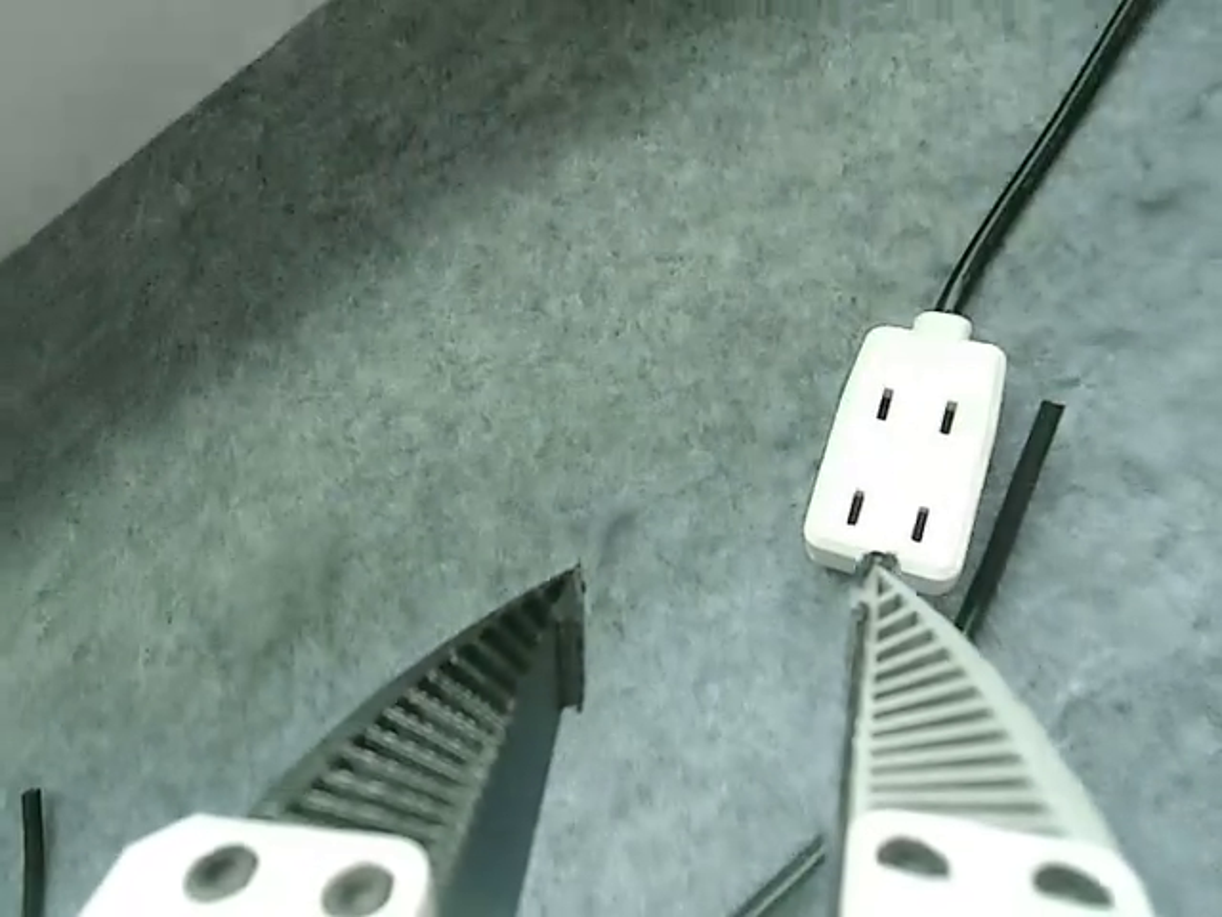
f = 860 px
How far away does the white plastic plug block at (913, 428) sit from the point where this was shot? Use cm.
=> 16.7cm.
Could you tell me the width of the white plastic plug block at (913, 428)? Use cm.
=> 2.9cm.
